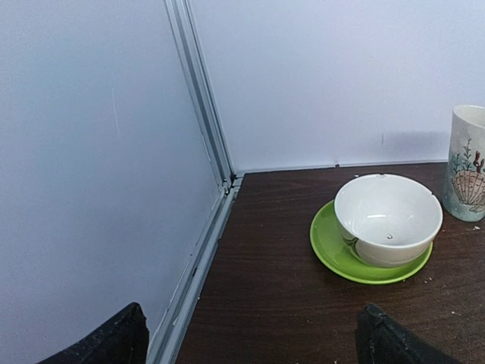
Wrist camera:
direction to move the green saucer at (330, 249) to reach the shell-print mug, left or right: right
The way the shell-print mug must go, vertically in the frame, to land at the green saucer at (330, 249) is down.
